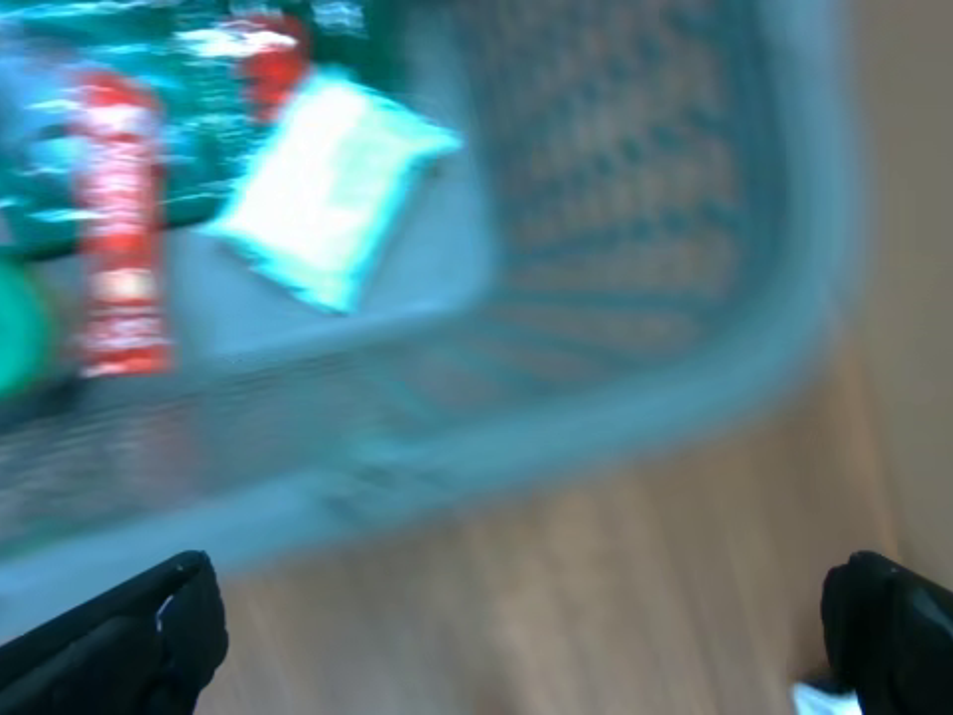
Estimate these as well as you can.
Prompt: From the camera's view, can you rule out the package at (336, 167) being to the right of the red Nescafe stick sachet at (120, 120)?
Response: No.

Prompt: If I drag the red Nescafe stick sachet at (120, 120) straight away from the package, which way does it move in the image, right or left?
Response: Left.

